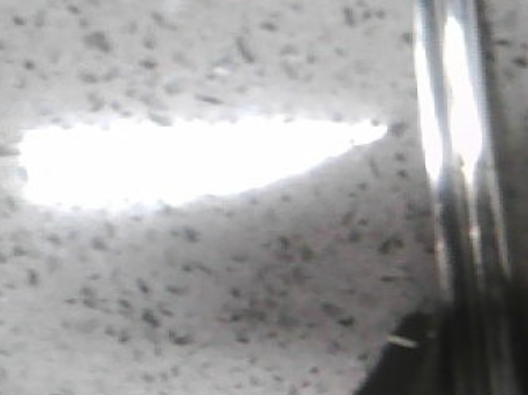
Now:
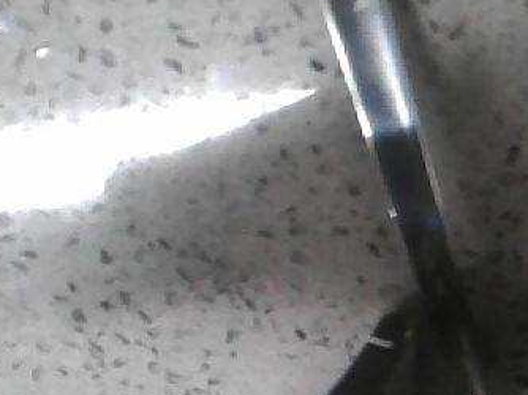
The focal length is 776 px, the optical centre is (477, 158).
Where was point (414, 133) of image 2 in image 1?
moved
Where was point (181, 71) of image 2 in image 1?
out of view
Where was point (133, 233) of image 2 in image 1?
out of view
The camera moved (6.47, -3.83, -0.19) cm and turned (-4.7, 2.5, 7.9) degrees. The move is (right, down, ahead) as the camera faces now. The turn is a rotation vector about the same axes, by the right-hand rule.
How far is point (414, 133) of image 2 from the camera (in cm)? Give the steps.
Match in image 1: it moved, so can't triangulate
Estimated depth ≈ 11.2 cm
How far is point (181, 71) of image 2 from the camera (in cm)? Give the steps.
Match in image 1: out of view, so can't triangulate
Estimated depth ≈ 10.8 cm
